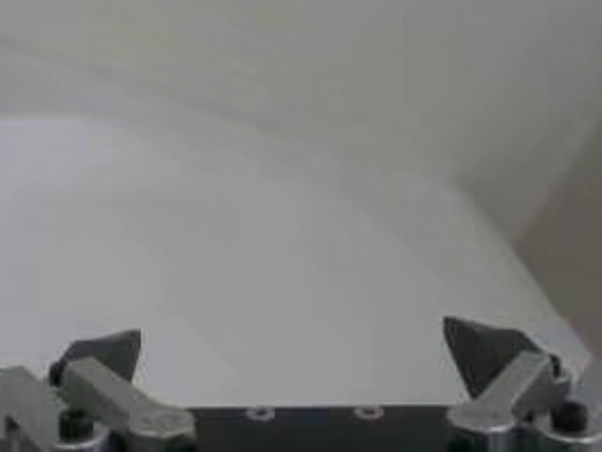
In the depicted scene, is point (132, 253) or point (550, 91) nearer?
point (132, 253)

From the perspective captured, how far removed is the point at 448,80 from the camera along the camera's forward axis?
71.0cm

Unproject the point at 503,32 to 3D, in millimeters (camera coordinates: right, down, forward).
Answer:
(188, -181, 697)

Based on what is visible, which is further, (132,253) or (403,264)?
(403,264)

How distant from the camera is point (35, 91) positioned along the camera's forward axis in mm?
564

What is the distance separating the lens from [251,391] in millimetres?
327

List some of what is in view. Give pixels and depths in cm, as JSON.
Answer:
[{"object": "flat white plate", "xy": [166, 246], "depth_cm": 41.7}]

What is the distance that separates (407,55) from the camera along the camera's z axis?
2.280 feet

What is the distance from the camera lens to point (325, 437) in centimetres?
16.0

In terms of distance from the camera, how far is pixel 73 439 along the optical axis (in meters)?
0.147

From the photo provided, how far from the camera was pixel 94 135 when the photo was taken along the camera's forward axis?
0.474 m

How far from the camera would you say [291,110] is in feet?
2.297

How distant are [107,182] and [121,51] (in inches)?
9.75

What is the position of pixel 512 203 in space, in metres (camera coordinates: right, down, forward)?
(0.214, -0.024, 0.775)

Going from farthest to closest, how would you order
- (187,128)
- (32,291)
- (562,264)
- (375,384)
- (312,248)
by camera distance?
(562,264) > (187,128) > (312,248) > (375,384) > (32,291)

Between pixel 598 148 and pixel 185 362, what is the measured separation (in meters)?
0.571

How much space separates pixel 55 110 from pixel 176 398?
0.316 metres

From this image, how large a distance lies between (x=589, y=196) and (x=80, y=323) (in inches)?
23.84
